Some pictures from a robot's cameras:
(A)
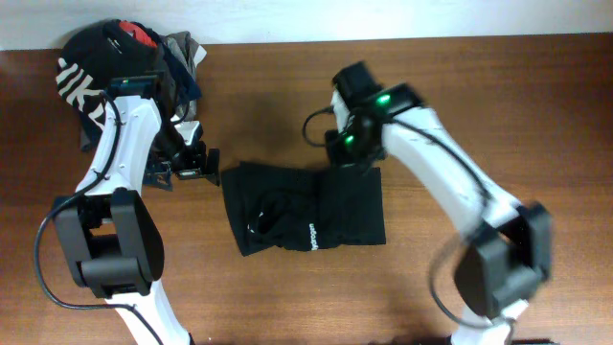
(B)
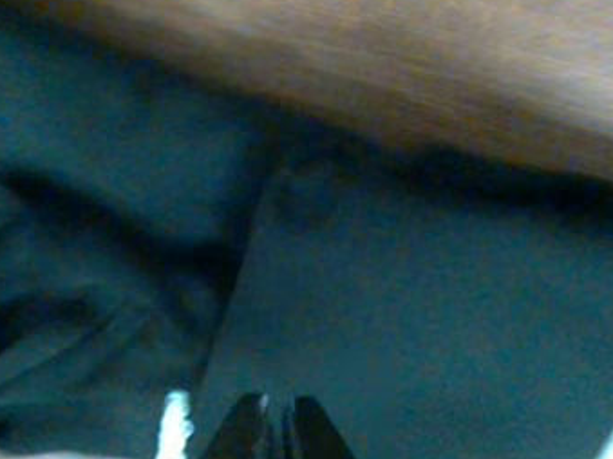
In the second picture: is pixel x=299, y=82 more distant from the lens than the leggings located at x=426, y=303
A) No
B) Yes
B) Yes
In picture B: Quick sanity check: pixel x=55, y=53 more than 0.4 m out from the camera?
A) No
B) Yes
A) No
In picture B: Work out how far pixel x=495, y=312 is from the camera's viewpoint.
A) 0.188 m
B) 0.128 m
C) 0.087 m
A) 0.188 m
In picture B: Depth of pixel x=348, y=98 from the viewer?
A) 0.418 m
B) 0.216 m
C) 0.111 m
B) 0.216 m
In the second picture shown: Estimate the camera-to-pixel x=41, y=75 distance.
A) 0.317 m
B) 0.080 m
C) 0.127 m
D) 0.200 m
D) 0.200 m
